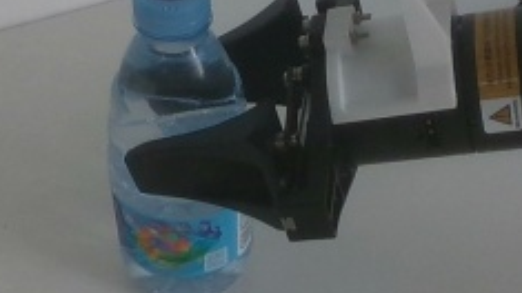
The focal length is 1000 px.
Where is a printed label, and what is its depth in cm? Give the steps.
Location: (498, 58)
Edge pixels: (492, 11), (504, 132)
Size in the image = sqrt((504 - 492)^2 + (132 - 11)^2) = 122 px
Real size ≈ 4.3 cm
Depth = focal length * real size / size in the image = 1000 * 4.3 / 122 = 35.2 cm
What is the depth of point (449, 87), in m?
0.345
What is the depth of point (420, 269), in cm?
50.2
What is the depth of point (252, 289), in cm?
49.1
